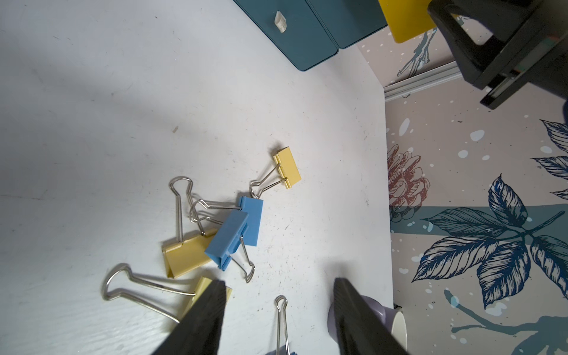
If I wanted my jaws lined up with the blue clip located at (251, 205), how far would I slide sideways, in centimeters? left by 3
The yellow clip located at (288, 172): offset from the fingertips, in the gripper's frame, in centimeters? right by 1 / down by 4 / forward by 19
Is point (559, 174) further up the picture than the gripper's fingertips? Yep
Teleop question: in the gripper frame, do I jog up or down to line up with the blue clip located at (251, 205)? down
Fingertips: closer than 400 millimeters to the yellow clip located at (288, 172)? Yep
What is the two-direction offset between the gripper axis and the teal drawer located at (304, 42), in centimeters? right by 4 / up by 12
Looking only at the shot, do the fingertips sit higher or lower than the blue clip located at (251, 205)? Lower
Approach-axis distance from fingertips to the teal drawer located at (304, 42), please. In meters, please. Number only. 0.29
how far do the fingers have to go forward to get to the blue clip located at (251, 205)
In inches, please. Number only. 5
